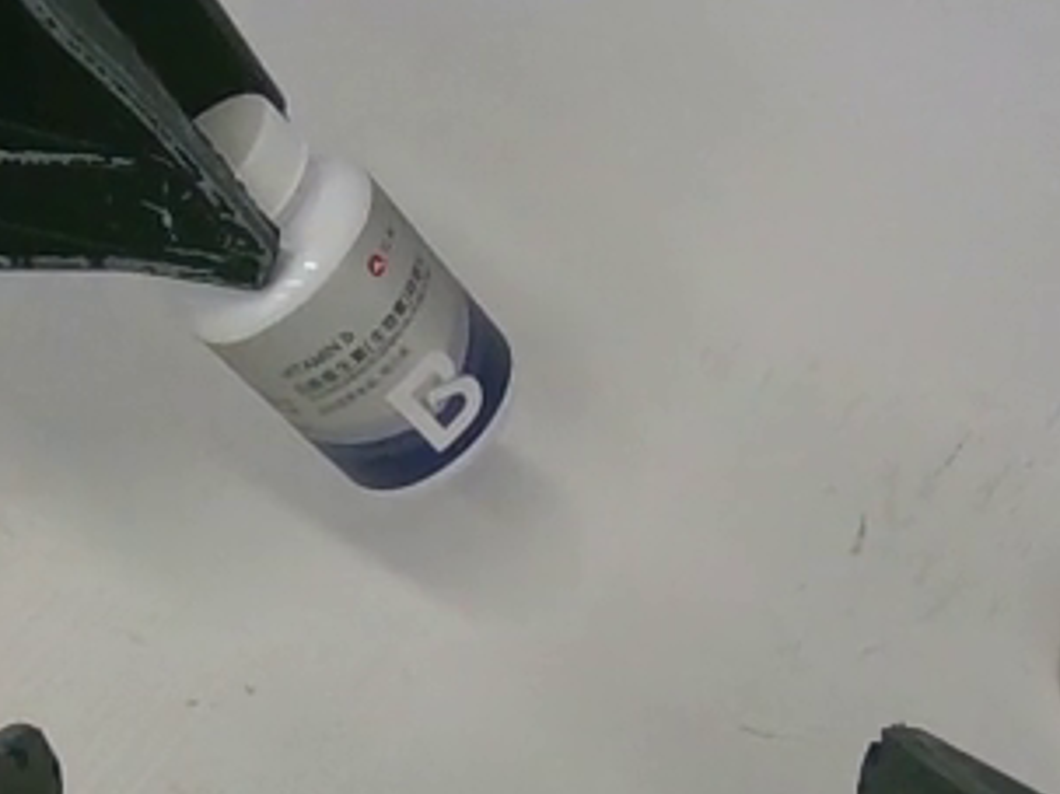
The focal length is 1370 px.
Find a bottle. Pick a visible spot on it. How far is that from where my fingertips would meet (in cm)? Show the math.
Where the fingertips would meet: pixel (464, 755), depth ≈ 14.9 cm
Bottle: pixel (369, 341), depth ≈ 28.6 cm
Ahead = object depth - fingertip depth = 28.6 - 14.9 = 13.7 cm
Right of the fingertips ≈ -2.1 cm
Down from the fingertips ≈ -7.1 cm
Straight-line distance = sqrt(ahead^2 + right^2 + down^2) = sqrt(13.7^2 + (-2.1)^2 + (-7.1)^2) = 15.6 cm
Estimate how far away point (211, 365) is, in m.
0.433
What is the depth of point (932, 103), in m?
0.458
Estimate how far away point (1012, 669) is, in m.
0.384
